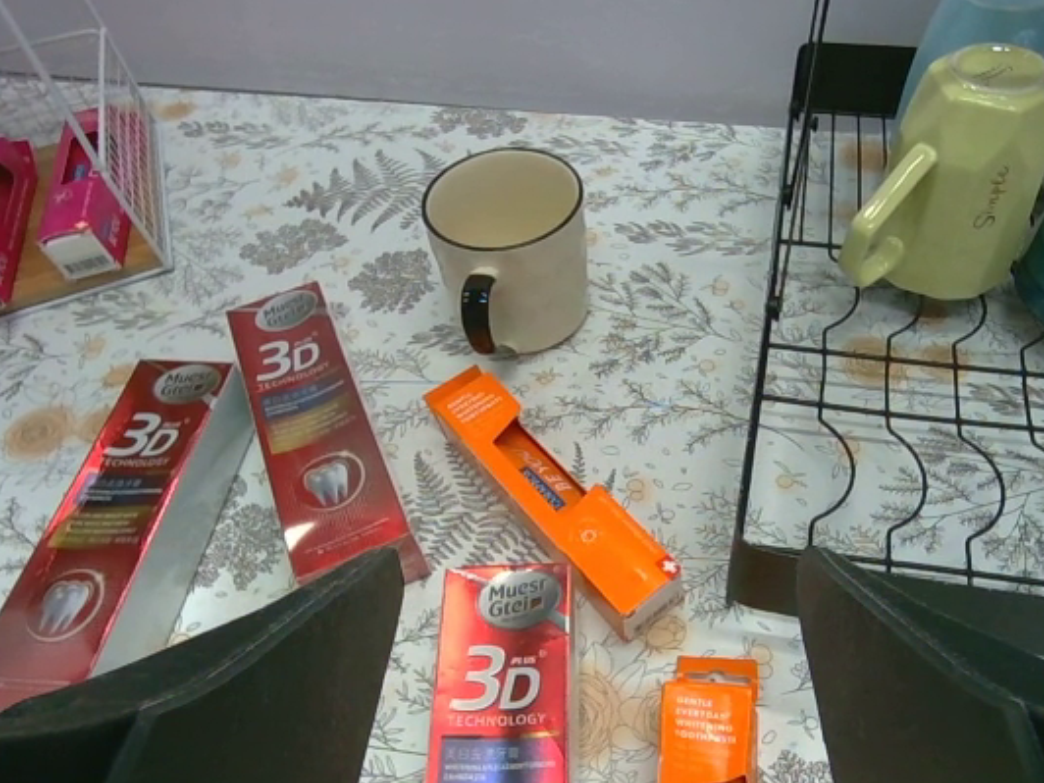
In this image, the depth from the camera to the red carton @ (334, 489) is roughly 37 centimetres.
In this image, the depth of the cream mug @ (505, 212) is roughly 45 centimetres.
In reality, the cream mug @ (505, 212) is 8 centimetres wide.
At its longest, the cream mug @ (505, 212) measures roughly 12 centimetres.
